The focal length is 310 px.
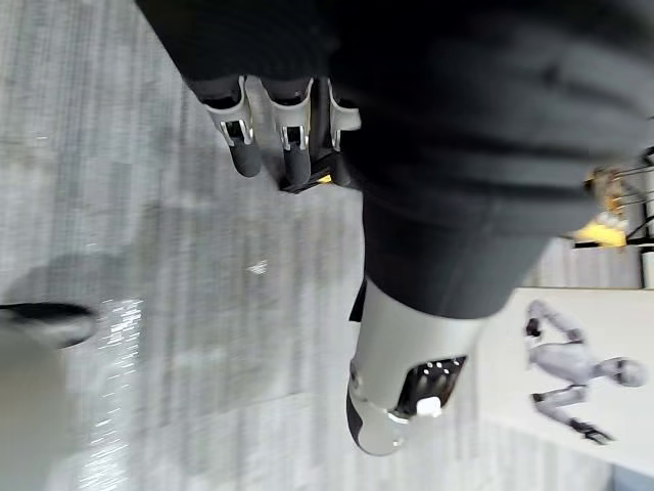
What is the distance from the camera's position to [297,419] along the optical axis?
0.628m

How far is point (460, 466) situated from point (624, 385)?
498mm

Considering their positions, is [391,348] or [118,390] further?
[118,390]

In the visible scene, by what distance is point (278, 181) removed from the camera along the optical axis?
65.0 centimetres

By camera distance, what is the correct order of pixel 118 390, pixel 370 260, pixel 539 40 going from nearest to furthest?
pixel 539 40
pixel 370 260
pixel 118 390

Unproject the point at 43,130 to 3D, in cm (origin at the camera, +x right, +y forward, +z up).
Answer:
(-43.1, 45.6, 18.5)

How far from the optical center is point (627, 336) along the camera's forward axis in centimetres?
72.4

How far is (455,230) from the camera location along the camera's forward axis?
0.067 meters

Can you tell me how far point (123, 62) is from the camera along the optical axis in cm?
51.3

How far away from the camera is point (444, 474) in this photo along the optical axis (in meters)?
0.888

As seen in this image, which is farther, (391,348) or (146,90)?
(146,90)

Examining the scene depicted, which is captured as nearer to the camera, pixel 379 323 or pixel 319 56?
pixel 319 56

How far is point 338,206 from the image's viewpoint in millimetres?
733

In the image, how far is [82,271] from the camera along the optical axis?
46.7 centimetres

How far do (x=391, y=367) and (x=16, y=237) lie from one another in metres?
0.571

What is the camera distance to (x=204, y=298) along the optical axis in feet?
1.794

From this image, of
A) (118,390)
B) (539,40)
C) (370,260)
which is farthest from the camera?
(118,390)

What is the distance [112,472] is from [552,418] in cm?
99.0

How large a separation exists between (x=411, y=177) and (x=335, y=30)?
0.102 feet

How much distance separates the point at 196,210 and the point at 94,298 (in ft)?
0.667

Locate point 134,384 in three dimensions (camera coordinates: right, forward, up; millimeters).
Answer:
(-315, 488, -202)

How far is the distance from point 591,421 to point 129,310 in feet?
3.433

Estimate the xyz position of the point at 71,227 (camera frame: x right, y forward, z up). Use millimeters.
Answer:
(-394, 463, 42)
